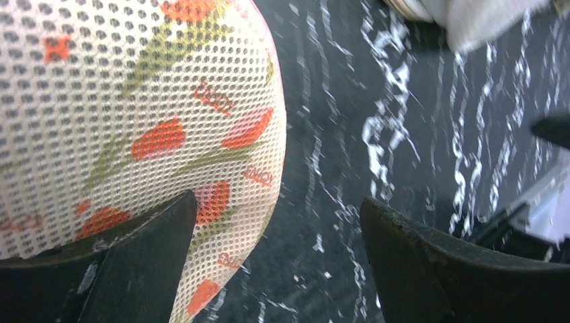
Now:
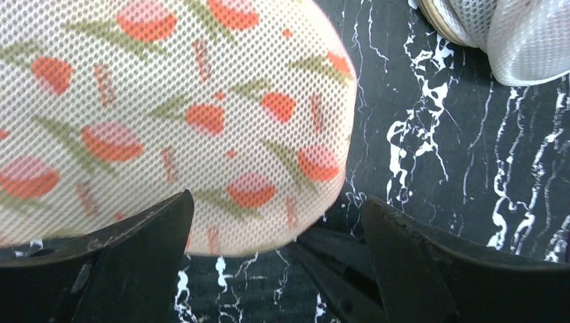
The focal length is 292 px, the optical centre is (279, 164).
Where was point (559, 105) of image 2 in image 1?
[490, 60]
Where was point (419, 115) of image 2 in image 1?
[388, 105]
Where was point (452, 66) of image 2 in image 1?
[410, 46]
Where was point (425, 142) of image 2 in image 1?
[397, 132]
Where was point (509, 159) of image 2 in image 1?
[460, 121]
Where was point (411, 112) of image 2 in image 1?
[379, 103]
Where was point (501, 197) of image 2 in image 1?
[458, 157]
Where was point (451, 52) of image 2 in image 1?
[407, 32]
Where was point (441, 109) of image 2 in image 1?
[405, 92]
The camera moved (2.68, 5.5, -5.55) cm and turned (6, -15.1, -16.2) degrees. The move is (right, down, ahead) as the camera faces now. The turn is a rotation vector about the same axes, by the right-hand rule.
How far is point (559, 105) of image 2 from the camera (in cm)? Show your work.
In image 1: (490, 60)
Lens distortion: small
Without the rotation = (490, 60) rotated by (-6, 15.1, 16.2) degrees = (655, 159)
Shift in x = 655 - 559 = 96 px
Pixels from centre = 655 - 279 = 376 px
Depth = (focal length × move right - pixels from centre × move ahead) / shift = (292 × 2.68 - 376 × (-5.55)) / 96 = (782.56 - (-2086.8)) / 96 = 2869.36 / 96 = 29.9 cm
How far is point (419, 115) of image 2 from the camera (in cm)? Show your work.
In image 1: (388, 105)
Lens distortion: small
Without the rotation = (388, 105) rotated by (-6, 15.1, 16.2) degrees = (495, 179)
Shift in x = 495 - 419 = 76 px
Pixels from centre = 495 - 279 = 216 px
Depth = (focal length × move right - pixels from centre × move ahead) / shift = (292 × 2.68 - 216 × (-5.55)) / 76 = (782.56 - (-1198.8)) / 76 = 1981.36 / 76 = 26.1 cm
